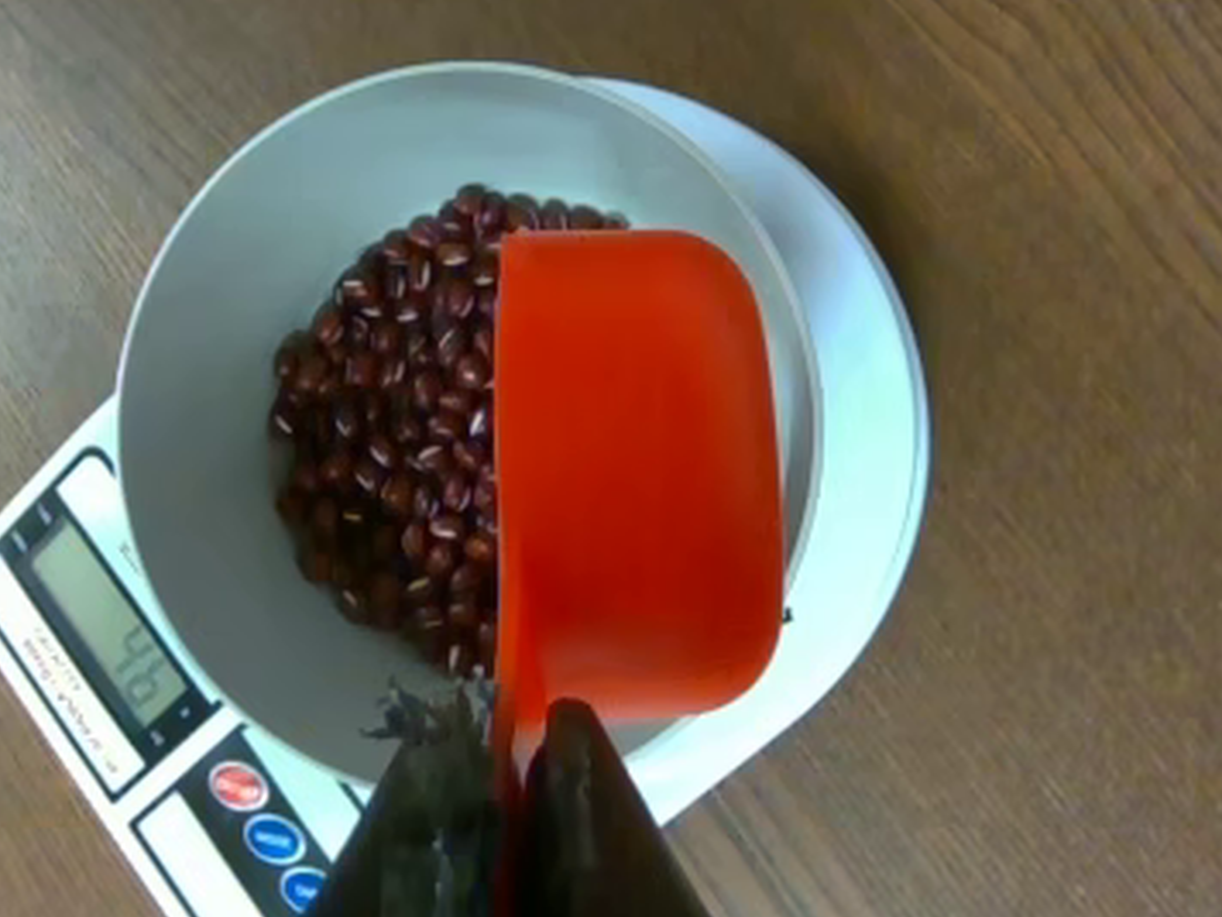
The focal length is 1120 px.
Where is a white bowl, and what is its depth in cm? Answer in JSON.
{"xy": [423, 128], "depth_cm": 20.3}
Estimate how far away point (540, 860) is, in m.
0.070
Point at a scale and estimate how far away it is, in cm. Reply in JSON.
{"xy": [228, 815], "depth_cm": 25.8}
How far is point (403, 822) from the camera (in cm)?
7.0
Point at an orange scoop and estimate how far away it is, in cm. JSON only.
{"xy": [640, 431], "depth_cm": 10.9}
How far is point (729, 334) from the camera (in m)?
0.115
